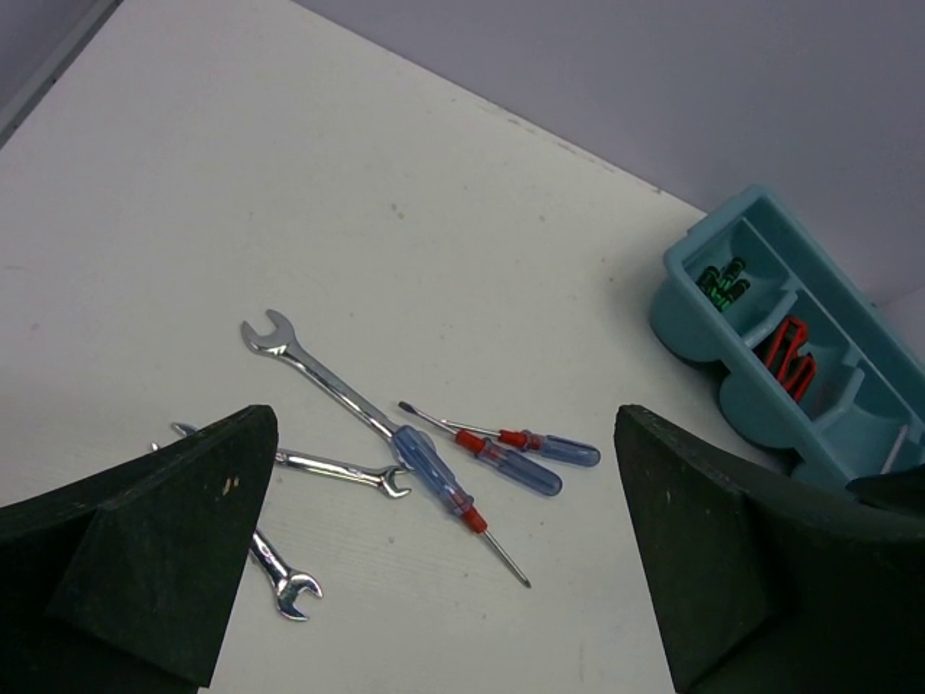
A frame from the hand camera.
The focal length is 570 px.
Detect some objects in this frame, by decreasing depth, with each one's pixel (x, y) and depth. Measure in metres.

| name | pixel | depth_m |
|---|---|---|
| blue plastic organizer | [863, 408] | 0.752 |
| red clip | [795, 373] | 0.676 |
| blue screwdriver | [551, 447] | 0.500 |
| blue screwdriver | [509, 463] | 0.476 |
| blue screwdriver | [412, 447] | 0.441 |
| silver wrench | [282, 344] | 0.441 |
| silver wrench | [382, 479] | 0.428 |
| silver wrench | [288, 583] | 0.371 |

